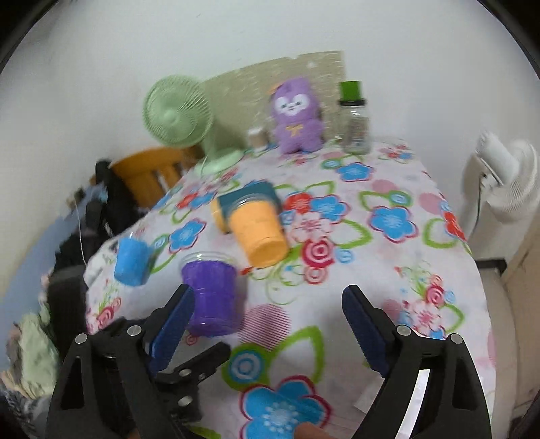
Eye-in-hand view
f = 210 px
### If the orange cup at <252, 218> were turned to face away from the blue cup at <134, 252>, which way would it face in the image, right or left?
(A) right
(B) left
(A) right

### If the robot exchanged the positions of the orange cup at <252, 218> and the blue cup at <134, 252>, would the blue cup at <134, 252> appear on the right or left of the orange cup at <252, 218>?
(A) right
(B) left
(A) right

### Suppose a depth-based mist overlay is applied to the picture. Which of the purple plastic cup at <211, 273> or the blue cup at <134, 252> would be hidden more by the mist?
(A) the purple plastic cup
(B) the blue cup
(B) the blue cup

